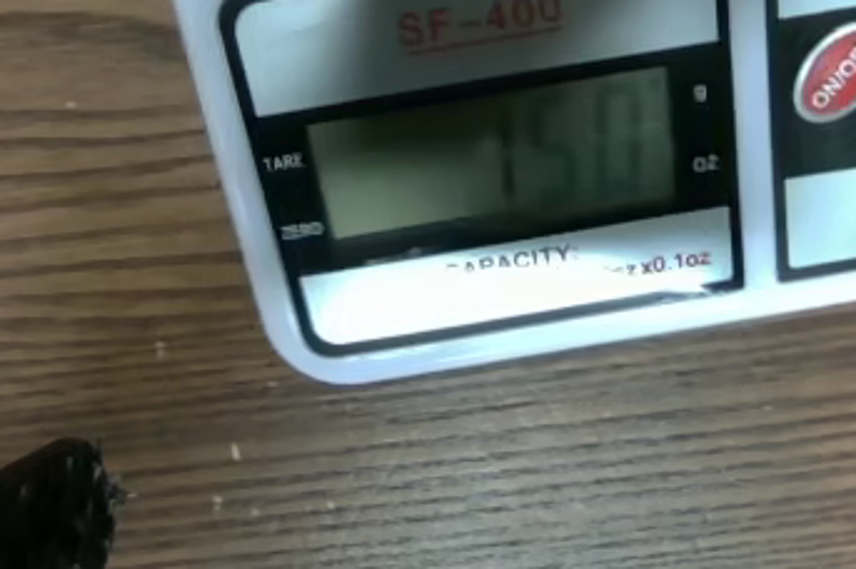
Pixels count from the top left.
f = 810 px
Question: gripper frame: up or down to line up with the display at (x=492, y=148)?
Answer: up

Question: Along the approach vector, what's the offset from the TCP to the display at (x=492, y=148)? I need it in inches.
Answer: 1.4 in

